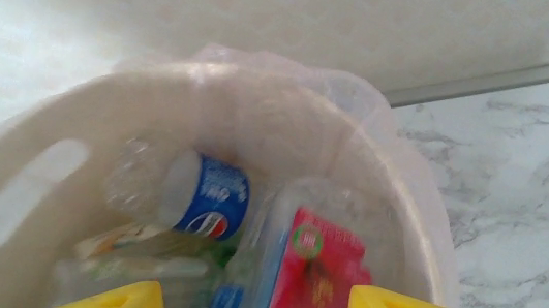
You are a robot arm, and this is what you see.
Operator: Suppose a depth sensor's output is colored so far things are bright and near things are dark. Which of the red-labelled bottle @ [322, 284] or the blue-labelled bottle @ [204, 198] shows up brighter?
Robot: The blue-labelled bottle.
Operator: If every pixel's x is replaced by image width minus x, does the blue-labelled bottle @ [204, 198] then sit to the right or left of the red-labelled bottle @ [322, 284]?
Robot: Right.
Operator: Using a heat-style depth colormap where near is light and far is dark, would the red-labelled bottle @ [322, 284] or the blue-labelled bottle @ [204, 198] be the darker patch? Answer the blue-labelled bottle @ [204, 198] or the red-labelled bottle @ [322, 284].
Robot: The blue-labelled bottle.
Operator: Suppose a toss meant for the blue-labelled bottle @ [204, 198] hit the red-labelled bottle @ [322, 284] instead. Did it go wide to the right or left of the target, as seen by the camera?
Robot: Right.
